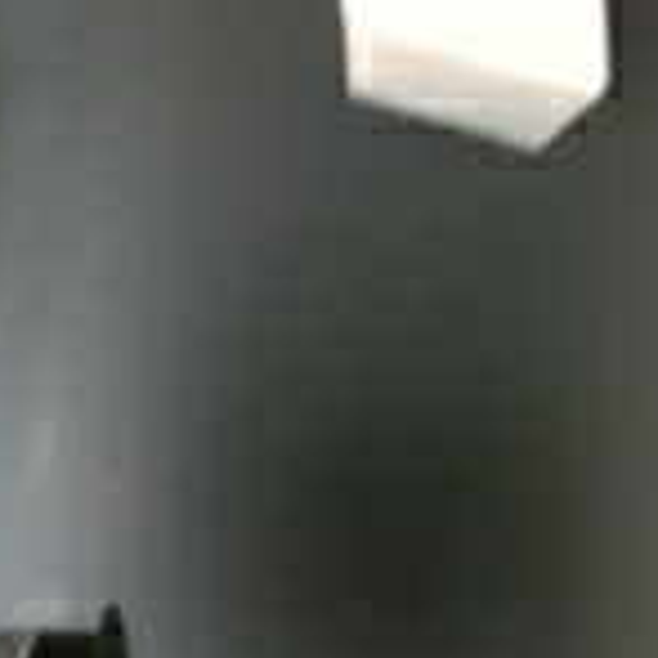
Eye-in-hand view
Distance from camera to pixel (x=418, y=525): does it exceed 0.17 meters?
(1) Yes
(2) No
2
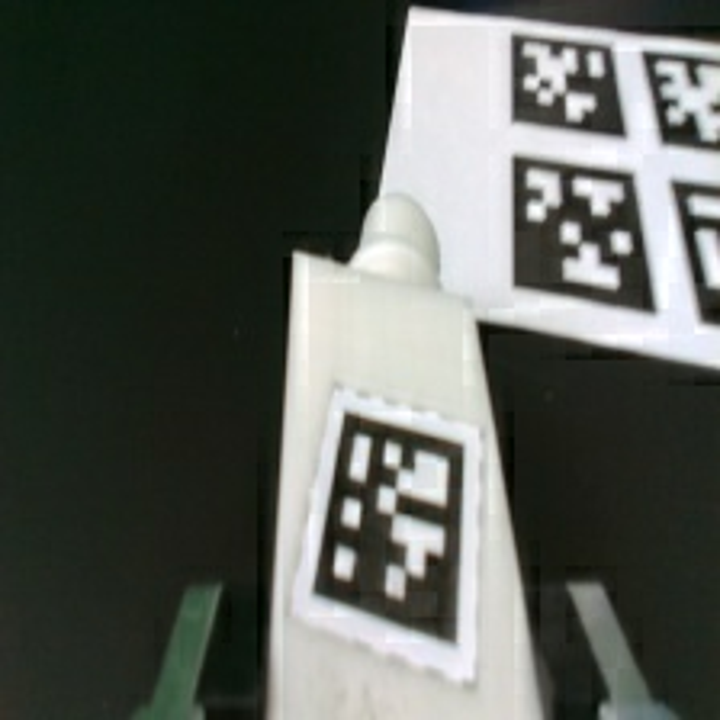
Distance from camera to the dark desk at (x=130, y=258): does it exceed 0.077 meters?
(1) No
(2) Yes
2
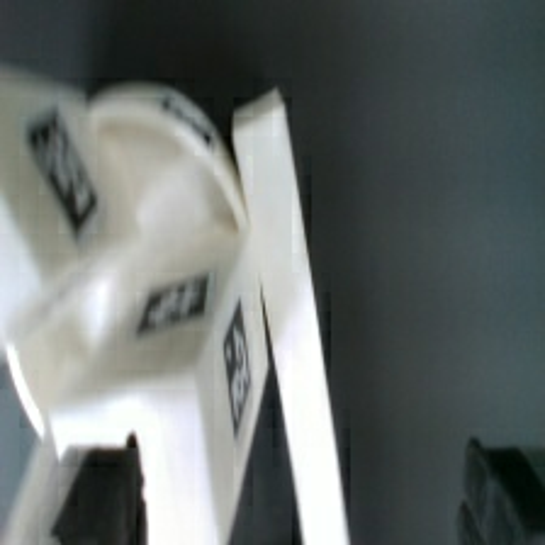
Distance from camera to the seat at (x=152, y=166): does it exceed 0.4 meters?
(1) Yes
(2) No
2
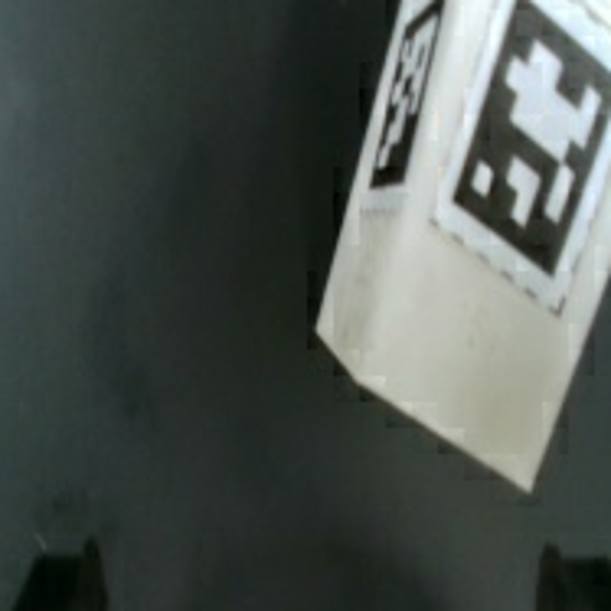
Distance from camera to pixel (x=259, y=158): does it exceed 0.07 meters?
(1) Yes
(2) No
1
